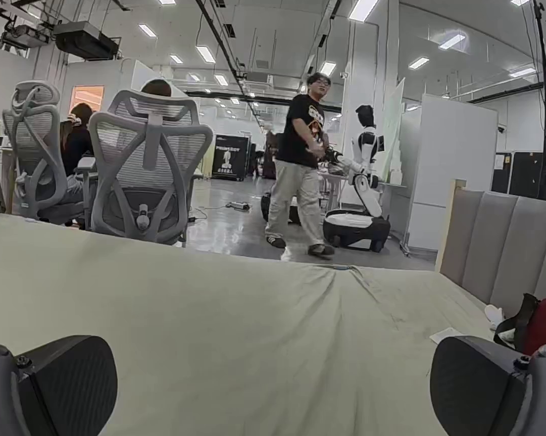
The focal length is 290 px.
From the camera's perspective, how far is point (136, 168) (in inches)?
42.19

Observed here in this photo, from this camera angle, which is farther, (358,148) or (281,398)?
(358,148)

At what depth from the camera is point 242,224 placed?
352.5cm

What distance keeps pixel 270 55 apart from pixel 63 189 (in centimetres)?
731.4

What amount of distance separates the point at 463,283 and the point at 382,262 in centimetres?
178.9

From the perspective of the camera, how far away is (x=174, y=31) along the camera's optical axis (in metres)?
6.101

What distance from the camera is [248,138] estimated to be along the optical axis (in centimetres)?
710.9

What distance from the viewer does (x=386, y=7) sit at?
4.725 m

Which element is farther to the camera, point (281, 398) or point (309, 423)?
point (281, 398)

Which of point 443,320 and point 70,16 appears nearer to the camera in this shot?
point 443,320

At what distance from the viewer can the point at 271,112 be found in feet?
24.051

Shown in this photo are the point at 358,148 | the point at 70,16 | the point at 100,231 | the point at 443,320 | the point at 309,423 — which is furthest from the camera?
the point at 70,16

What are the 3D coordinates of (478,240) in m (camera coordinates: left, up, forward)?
(-0.679, -0.087, 0.795)

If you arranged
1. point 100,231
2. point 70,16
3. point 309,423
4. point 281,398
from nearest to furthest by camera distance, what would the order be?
1. point 309,423
2. point 281,398
3. point 100,231
4. point 70,16

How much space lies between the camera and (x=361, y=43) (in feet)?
16.713

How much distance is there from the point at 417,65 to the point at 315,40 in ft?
8.779

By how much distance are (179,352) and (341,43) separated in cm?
727.2

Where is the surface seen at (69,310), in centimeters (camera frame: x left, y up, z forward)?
(43.3, -20.4, 49.7)

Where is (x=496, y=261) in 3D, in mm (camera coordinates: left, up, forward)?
(-675, -144, 694)

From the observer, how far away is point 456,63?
5751 millimetres

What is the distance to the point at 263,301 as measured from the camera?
709 mm

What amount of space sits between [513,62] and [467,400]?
896.4cm

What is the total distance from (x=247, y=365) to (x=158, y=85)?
1609 millimetres
